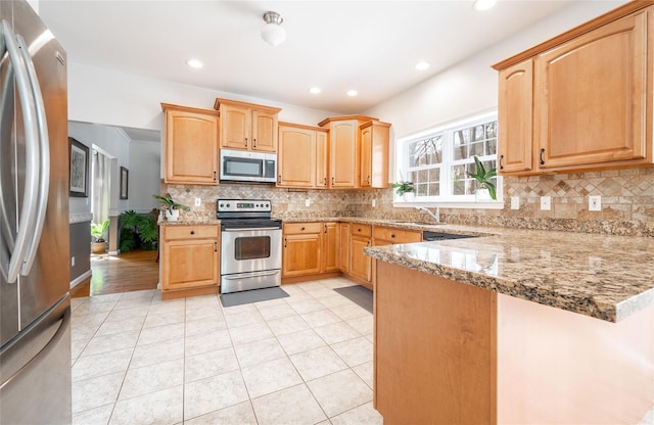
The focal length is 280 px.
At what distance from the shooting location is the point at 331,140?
13.5 feet

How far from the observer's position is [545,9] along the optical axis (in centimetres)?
217

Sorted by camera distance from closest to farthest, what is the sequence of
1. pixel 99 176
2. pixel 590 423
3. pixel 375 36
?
pixel 590 423 → pixel 375 36 → pixel 99 176

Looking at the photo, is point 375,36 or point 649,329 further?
point 375,36

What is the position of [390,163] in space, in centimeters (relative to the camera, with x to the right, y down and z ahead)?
(92, -70, 399)

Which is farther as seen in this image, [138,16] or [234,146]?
[234,146]

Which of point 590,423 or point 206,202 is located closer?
point 590,423

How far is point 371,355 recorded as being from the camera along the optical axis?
1984 millimetres

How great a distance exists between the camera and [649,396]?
1298 mm

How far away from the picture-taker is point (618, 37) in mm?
1625

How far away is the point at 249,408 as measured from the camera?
147 cm

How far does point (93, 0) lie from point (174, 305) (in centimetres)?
276

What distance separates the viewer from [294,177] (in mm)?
3947

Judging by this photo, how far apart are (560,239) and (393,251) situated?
4.10 ft

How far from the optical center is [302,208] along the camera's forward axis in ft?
14.4

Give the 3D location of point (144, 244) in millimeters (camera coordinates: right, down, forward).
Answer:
(-4235, 747, 6418)

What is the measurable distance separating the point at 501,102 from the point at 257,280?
3136 mm

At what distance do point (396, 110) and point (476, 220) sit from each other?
1.93 m

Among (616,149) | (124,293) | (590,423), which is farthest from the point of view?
(124,293)

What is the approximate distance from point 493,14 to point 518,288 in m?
2.57

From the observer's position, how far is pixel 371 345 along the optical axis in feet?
6.89

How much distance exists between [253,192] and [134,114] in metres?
1.69

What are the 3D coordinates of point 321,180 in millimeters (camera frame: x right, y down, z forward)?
(-84, -482, 4141)
